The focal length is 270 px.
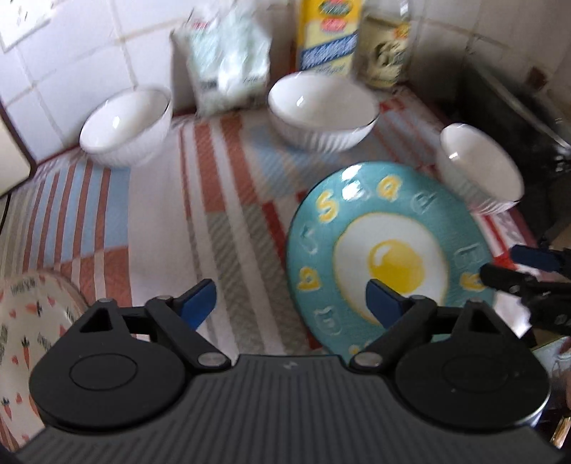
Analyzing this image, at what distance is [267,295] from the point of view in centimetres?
21.0

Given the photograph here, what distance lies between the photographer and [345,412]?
4.3cm

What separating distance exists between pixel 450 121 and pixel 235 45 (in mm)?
343

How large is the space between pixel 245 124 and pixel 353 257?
207 millimetres

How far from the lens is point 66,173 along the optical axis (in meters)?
0.273

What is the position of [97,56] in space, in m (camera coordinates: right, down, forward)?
(-0.243, -0.208, 0.224)

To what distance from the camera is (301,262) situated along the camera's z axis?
0.659 feet

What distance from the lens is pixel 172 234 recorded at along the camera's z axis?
9.25 inches

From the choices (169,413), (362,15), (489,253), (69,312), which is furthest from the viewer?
(362,15)

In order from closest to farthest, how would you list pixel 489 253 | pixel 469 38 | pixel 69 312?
1. pixel 69 312
2. pixel 489 253
3. pixel 469 38

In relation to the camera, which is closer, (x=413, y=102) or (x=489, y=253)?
(x=489, y=253)

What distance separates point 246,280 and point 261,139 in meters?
0.168

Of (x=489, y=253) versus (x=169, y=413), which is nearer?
(x=169, y=413)

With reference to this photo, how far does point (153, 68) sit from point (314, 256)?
31.0 cm

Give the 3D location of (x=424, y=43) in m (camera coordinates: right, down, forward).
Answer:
(0.240, -0.311, 0.346)

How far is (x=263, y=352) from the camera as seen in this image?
0.611 ft

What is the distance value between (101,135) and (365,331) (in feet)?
1.153

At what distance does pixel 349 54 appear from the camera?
279mm

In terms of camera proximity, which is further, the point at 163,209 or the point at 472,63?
the point at 472,63

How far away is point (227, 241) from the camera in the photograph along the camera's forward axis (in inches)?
9.22

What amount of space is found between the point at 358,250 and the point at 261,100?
0.738 ft

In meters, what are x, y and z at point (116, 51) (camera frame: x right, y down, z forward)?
(-0.216, -0.213, 0.232)

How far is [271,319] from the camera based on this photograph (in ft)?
0.658
